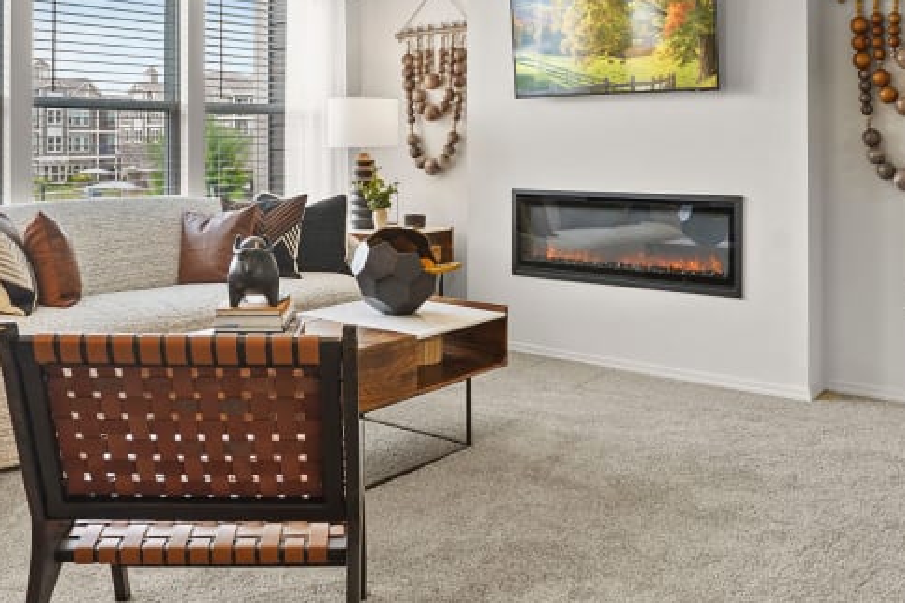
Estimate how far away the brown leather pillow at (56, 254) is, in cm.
403.1
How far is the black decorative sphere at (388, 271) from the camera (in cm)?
340.8
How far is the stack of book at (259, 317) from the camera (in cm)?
293.0
